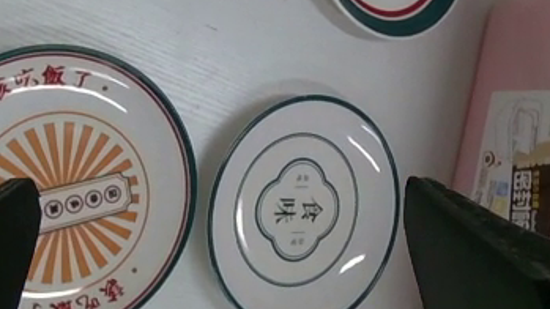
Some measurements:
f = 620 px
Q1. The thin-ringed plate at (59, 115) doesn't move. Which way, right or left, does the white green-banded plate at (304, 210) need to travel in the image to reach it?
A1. Left

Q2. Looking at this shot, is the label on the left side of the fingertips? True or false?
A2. False

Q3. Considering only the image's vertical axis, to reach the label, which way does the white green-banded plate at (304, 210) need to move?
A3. Up

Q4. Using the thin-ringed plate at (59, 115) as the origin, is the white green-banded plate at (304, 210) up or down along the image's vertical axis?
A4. Down

